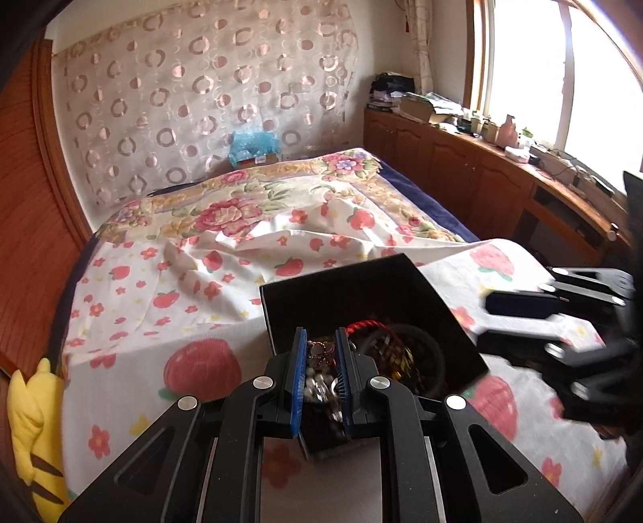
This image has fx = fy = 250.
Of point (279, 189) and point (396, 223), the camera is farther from point (279, 189).
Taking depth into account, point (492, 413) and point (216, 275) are 656 mm apart.
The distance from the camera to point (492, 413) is 147 mm.
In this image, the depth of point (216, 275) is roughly 630 mm.
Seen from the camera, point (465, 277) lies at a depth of 261 mm.
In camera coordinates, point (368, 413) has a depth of 68 mm.
